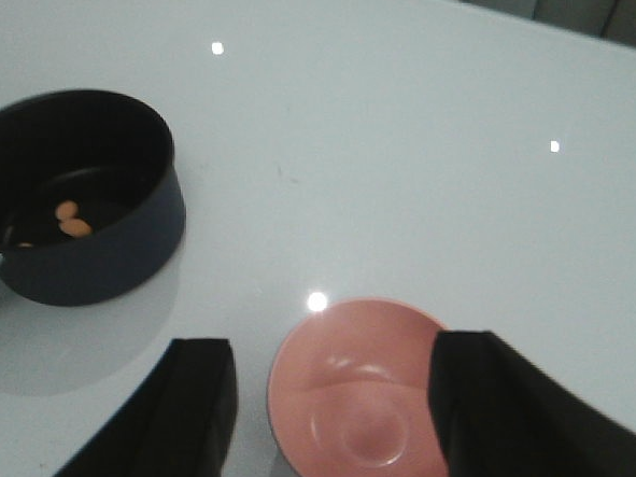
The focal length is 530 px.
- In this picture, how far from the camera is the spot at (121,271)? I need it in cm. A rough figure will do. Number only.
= 41
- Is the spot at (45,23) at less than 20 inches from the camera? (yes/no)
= No.
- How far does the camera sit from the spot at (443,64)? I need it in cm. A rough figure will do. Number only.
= 65
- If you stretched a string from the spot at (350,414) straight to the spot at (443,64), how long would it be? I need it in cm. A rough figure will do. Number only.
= 46
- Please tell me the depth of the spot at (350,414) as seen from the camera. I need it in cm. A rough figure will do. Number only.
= 37
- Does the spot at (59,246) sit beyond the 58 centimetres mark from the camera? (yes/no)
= No.
